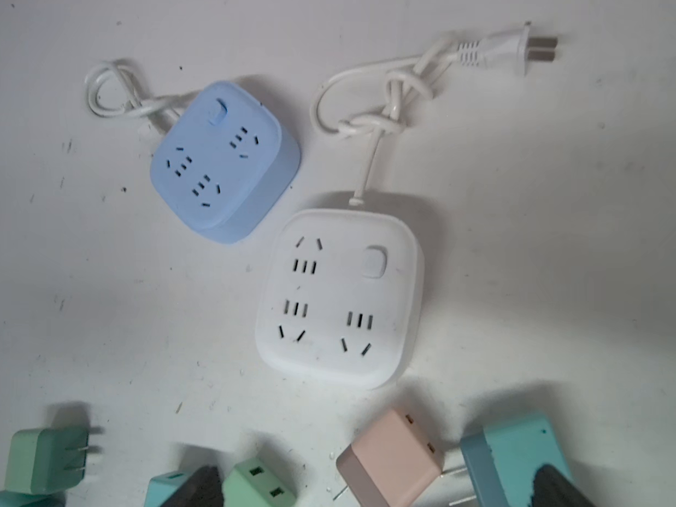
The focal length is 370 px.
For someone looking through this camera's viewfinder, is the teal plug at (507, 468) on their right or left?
right
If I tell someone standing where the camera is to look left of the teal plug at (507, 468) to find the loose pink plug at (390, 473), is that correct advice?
yes
